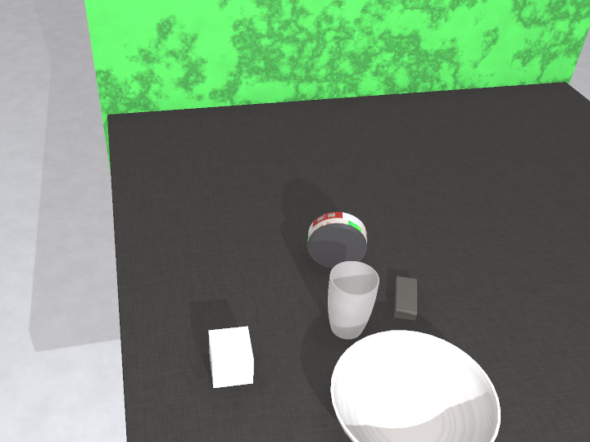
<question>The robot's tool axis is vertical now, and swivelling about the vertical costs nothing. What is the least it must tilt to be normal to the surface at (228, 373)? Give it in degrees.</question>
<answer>90°</answer>
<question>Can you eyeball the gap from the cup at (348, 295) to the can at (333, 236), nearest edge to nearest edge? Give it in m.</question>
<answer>0.08 m</answer>
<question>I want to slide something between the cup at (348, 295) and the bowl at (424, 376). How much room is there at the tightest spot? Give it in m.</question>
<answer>0.03 m</answer>
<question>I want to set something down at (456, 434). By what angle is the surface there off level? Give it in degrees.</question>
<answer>27°</answer>
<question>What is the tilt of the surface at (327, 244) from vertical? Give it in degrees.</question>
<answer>0°</answer>
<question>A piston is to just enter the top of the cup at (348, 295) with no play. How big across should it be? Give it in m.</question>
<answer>0.06 m</answer>
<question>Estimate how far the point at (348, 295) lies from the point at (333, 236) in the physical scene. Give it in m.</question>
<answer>0.14 m</answer>
